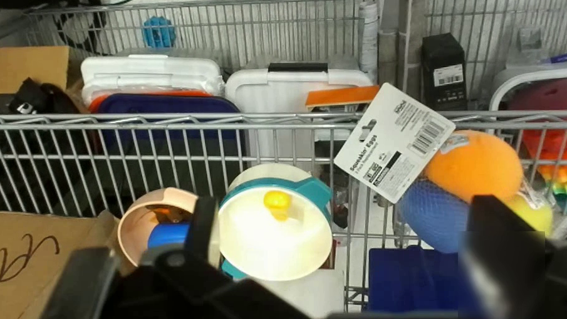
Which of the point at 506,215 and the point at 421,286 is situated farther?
the point at 421,286

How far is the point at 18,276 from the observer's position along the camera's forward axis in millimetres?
480

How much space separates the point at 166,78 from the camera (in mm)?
897

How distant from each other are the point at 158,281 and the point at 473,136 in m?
0.382

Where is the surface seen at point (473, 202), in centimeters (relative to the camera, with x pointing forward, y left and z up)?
(16.2, -6.6, -1.5)

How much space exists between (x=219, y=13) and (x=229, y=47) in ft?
0.264

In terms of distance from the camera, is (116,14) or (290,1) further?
(116,14)

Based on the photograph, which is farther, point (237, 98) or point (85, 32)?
point (85, 32)

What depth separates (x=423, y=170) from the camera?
1.497ft

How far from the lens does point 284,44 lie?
41.58 inches

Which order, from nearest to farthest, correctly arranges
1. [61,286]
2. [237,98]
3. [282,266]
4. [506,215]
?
1. [61,286]
2. [506,215]
3. [282,266]
4. [237,98]

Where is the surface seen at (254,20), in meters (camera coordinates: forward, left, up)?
(1.045, 0.068, 0.316)

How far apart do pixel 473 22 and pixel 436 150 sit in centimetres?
69.0

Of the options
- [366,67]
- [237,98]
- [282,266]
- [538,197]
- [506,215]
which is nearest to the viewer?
[506,215]

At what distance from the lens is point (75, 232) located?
53.8cm

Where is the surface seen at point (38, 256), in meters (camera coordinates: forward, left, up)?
(0.507, 0.277, -0.109)

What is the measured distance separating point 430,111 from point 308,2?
2.165 ft

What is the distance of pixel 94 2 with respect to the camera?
3.530ft

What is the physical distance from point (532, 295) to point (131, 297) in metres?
0.089

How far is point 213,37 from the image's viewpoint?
3.549 feet

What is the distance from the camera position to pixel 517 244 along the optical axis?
0.134 metres

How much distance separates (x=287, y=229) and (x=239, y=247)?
0.195 feet

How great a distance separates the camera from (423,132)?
0.435 m
